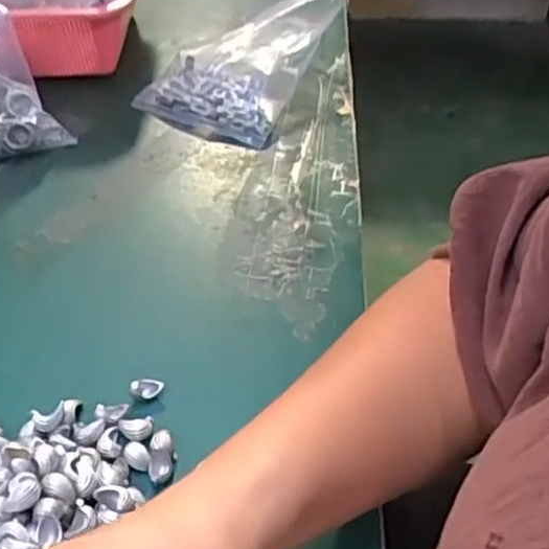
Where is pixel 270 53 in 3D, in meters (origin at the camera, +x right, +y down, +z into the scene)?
(-0.005, -0.211, 0.672)

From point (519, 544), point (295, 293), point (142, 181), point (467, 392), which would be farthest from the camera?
point (142, 181)

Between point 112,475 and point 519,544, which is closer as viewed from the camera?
point 519,544

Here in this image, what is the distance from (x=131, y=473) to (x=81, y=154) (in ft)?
1.046

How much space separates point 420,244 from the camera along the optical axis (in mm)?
1572

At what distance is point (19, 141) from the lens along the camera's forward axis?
1.888 ft

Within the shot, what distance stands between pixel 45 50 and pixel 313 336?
389 mm

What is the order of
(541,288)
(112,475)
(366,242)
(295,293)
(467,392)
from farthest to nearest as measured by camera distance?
(366,242), (295,293), (112,475), (467,392), (541,288)

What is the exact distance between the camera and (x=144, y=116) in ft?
2.044

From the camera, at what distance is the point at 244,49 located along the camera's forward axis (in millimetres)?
654

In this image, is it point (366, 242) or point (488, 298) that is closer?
point (488, 298)

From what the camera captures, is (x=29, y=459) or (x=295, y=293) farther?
(x=295, y=293)

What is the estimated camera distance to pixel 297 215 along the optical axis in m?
0.523

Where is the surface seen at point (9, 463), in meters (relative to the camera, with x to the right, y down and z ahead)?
(-0.134, 0.096, 0.338)

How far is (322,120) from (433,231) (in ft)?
3.523

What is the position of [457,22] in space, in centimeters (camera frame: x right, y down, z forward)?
(53.9, -74.7, 212.9)

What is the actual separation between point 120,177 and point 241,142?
0.108m

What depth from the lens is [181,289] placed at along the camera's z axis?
47.9cm

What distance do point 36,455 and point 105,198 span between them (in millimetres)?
251

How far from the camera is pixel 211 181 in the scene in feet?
1.827

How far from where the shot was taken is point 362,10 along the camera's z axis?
211.9 centimetres

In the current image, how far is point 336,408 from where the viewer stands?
28.6cm

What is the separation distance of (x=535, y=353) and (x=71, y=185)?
0.398 metres
